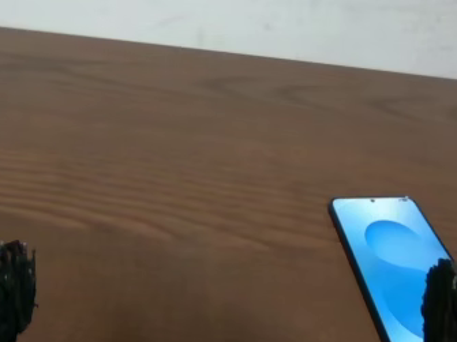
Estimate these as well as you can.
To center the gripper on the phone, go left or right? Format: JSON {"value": "right"}
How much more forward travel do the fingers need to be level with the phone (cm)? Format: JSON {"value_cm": 18.4}
